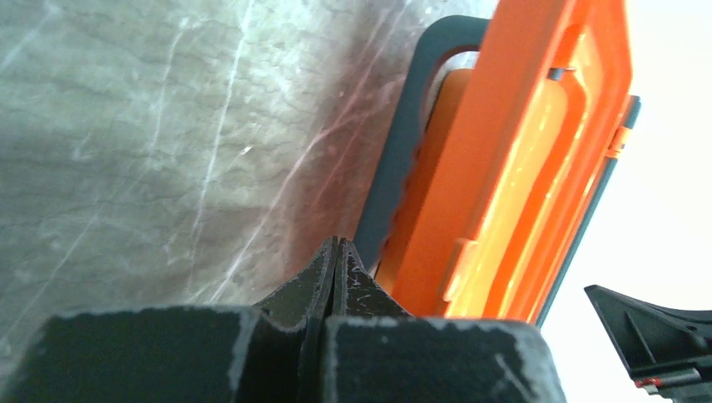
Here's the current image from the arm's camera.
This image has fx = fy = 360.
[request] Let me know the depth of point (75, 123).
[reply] roughly 9.0 cm
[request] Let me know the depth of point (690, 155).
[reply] roughly 74.3 cm
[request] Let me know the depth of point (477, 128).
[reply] roughly 11.6 cm
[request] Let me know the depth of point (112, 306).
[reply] roughly 11.7 cm
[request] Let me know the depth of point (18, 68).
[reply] roughly 7.8 cm
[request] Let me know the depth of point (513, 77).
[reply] roughly 10.9 cm
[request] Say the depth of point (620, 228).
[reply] roughly 77.8 cm
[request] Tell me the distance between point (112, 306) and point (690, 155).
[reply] roughly 100.4 cm
